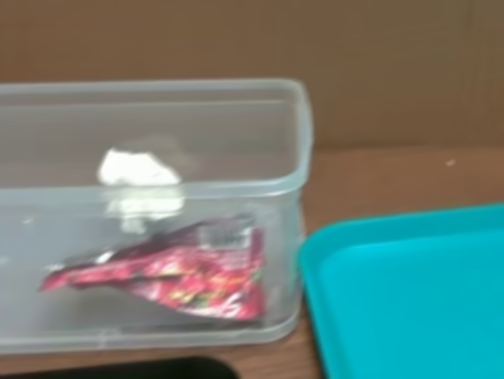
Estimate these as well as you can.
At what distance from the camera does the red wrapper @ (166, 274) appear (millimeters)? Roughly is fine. 345
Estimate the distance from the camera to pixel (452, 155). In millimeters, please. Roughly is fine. 577
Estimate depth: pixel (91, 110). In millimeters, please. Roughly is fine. 478
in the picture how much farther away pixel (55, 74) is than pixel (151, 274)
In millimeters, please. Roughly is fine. 238
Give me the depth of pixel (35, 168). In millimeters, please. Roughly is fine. 503
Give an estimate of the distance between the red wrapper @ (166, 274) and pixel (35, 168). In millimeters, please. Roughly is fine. 207
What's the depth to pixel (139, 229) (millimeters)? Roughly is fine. 326
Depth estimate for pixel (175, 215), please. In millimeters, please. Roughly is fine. 320
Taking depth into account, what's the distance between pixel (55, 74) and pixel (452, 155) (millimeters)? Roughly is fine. 373
